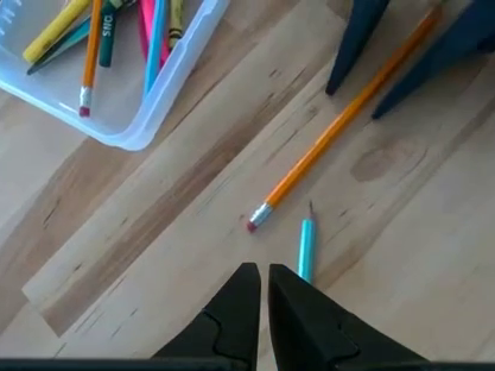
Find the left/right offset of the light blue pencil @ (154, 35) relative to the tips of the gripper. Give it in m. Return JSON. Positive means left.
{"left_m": 0.061}
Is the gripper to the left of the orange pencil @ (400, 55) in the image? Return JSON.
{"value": true}
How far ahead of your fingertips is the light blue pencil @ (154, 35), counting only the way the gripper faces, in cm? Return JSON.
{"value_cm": 17.4}
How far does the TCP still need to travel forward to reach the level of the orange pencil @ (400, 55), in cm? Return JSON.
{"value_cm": 15.9}
